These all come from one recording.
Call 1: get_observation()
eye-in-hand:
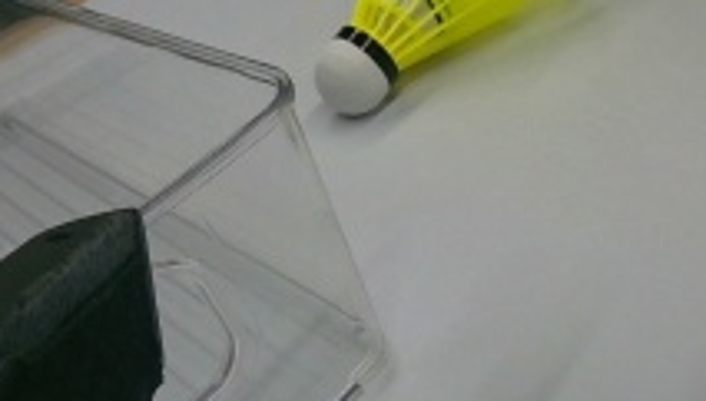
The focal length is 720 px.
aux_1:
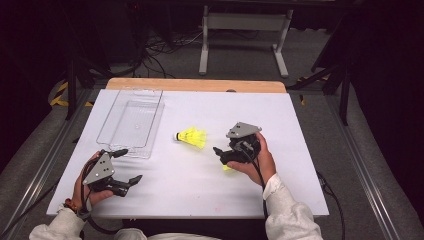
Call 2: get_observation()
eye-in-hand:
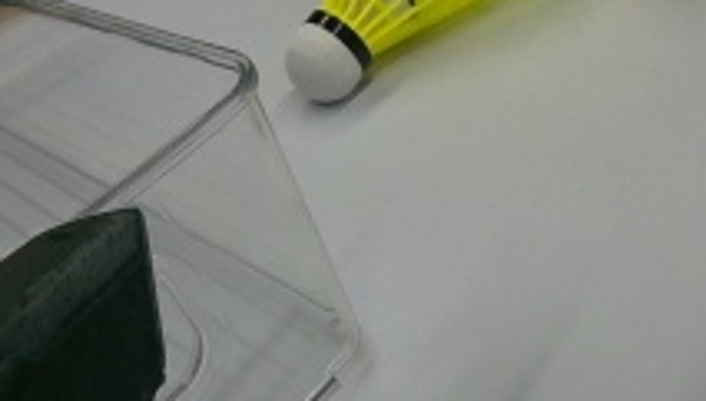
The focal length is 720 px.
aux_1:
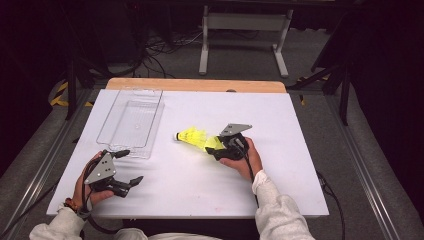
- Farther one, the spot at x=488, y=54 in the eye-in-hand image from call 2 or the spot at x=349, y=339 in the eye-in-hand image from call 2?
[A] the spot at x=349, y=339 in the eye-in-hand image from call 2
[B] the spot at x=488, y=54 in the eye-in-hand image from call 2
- B
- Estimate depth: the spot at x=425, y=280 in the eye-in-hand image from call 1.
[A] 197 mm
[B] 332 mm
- A
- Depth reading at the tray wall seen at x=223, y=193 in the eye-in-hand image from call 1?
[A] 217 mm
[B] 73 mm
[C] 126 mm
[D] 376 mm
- C
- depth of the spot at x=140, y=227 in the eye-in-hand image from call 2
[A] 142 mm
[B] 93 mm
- B
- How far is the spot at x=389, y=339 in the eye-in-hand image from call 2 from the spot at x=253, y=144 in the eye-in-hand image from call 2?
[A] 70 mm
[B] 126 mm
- A
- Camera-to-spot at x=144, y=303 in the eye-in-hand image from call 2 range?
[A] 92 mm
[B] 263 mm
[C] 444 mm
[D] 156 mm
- A
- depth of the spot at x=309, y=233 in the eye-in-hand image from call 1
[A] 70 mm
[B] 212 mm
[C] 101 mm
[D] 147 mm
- D
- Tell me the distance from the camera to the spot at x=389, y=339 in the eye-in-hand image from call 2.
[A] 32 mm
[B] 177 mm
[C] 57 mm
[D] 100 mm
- B
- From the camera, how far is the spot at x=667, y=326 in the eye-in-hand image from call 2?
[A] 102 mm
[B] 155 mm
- B
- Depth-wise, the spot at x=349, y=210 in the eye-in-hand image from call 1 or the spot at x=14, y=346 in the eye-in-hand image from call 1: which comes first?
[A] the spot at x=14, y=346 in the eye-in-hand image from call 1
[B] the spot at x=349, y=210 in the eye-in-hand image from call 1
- A
